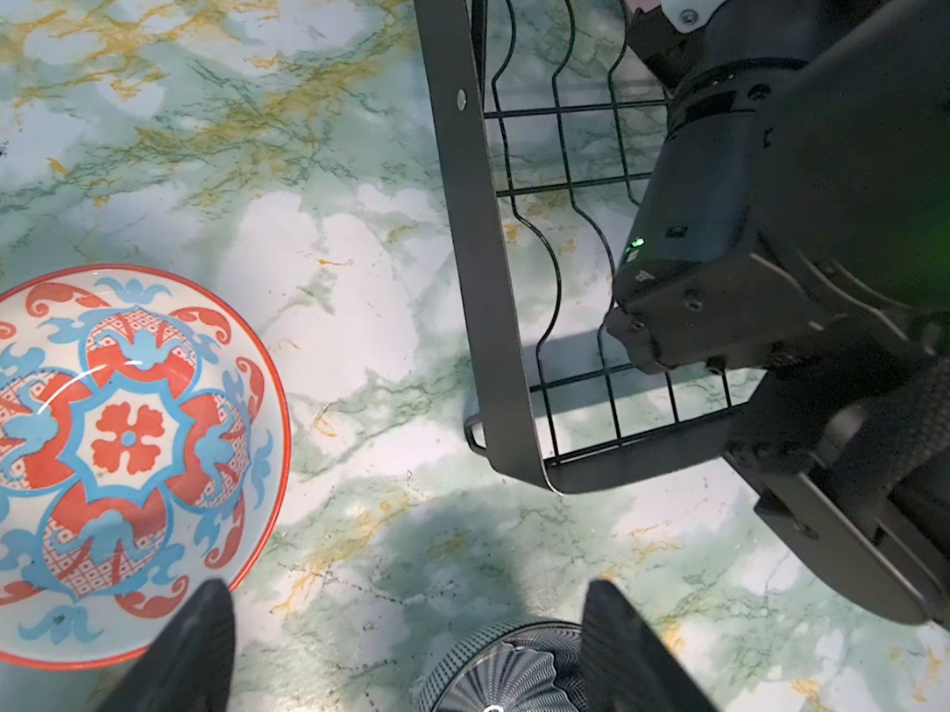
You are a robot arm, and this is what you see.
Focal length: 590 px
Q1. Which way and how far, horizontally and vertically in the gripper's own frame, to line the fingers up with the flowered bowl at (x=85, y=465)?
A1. 12.7 cm to the left, 8.3 cm down

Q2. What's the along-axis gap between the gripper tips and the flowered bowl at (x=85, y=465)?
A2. ~12.0 cm

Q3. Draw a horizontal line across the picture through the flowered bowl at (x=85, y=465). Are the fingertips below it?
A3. yes

